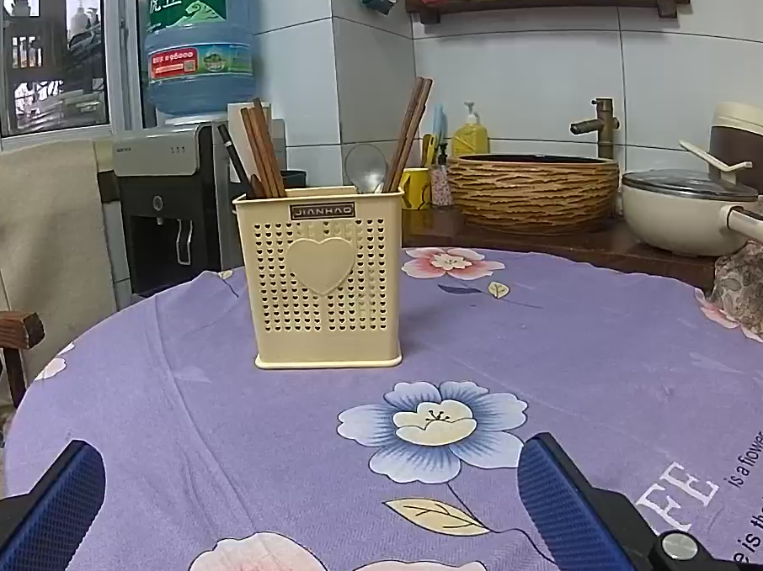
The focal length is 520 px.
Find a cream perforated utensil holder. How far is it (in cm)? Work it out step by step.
Location: (320, 248)
Opposite edges: (247, 279), (397, 275)
Size in pixels = √((397 − 247)² + (279 − 275)²) = 150 px
Actual size ≈ 12.9 cm
Distance = focal length × actual size / size in pixels = 520 × 12.9 / 150 = 44.7 cm
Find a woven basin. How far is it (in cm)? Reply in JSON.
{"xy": [503, 191], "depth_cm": 91.8}
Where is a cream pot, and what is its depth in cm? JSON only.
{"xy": [675, 210], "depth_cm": 69.4}
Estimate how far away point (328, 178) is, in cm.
118.0
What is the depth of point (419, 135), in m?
1.41
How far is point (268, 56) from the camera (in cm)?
117.4
